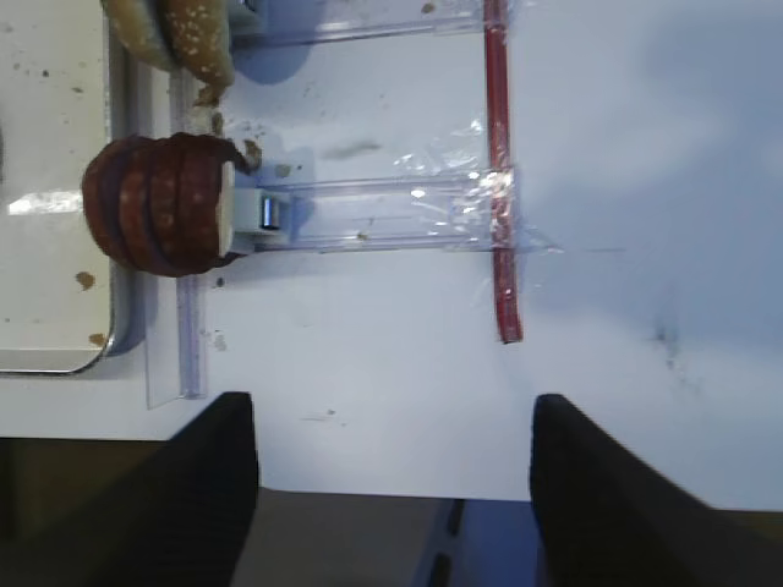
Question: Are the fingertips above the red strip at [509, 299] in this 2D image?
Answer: No.

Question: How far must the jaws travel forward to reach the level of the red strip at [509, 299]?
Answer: 0.16 m.

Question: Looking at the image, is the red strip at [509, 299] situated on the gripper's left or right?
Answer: Right.

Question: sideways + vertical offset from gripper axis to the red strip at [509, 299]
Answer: Right: 0.06 m, then down: 0.04 m.

